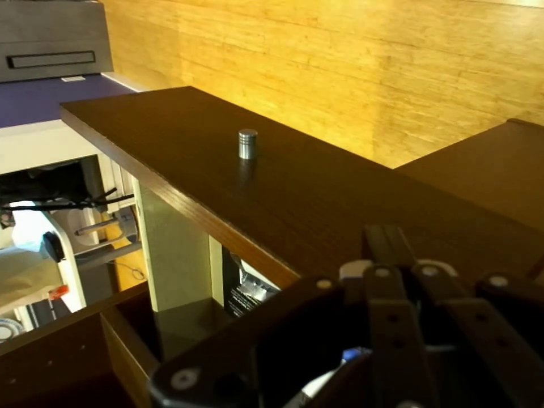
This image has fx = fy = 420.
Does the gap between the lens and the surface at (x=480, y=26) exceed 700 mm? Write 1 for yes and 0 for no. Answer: 1
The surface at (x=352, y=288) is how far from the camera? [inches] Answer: 4.9
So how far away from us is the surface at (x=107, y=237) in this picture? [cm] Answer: 377.1
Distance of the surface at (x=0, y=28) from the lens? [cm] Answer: 261.3
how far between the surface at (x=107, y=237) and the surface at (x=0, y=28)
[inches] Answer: 69.8
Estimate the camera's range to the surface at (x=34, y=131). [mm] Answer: 2217
